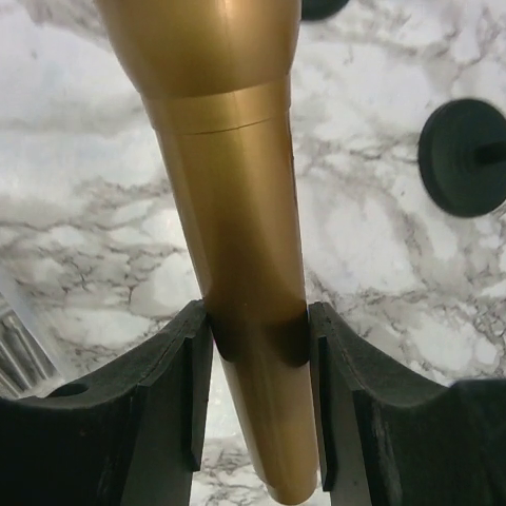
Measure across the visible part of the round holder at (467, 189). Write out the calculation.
Real span ≈ 10.6 cm
Edge pixels: (468, 99), (468, 216)
Span in pixels = 216 − 99 = 117 px
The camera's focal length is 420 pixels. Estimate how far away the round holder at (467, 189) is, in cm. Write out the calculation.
Depth = focal length × real span / span in pixels = 420 × 10.6 / 117 = 38.1 cm
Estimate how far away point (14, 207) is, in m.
0.262
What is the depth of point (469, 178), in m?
0.375
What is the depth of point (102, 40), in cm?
27.6
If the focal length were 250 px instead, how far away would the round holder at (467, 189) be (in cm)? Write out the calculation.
Depth = focal length × real span / span in pixels = 250 × 10.6 / 117 = 22.6 cm
